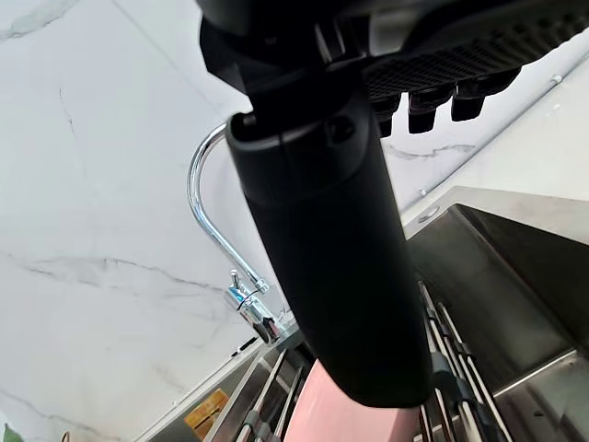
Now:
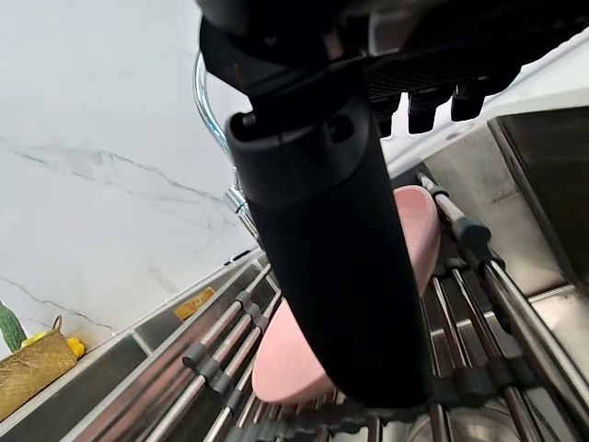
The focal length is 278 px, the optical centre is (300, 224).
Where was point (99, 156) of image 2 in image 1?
[105, 262]
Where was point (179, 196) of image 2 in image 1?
[181, 291]
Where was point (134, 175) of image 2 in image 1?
[138, 276]
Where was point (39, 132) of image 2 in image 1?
[46, 247]
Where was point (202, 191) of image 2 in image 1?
[203, 283]
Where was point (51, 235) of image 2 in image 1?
[57, 346]
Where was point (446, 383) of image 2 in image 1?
out of view
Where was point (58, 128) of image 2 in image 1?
[65, 241]
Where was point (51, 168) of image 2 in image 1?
[57, 280]
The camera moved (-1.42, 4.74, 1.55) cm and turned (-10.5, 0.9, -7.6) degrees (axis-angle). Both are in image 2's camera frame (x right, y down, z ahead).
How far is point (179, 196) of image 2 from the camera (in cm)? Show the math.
In image 1: (181, 291)
Lens distortion: small
With the camera's turn undone = (181, 291) rotated by (10.5, -0.9, 7.6) degrees = (174, 223)
Parallax in y = 223 - 196 = 27 px
Pixels from centre = 223 - 224 = -1 px
Depth = (focal length · move down - pixels from centre · move ahead) / parallax = (278 · 4.74 - (-1) · 1.55) / 27 = (1317.72 - (-1.55)) / 27 = 1319.27 / 27 = 48.9 cm
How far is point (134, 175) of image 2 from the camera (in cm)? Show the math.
In image 1: (138, 276)
Lens distortion: small
With the camera's turn undone = (138, 276) rotated by (10.5, -0.9, 7.6) degrees = (132, 203)
Parallax in y = 203 - 175 = 28 px
Pixels from centre = 203 - 224 = -21 px
Depth = (focal length · move down - pixels from centre · move ahead) / parallax = (278 · 4.74 - (-21) · 1.55) / 28 = (1317.72 - (-32.55)) / 28 = 1350.27 / 28 = 48.2 cm
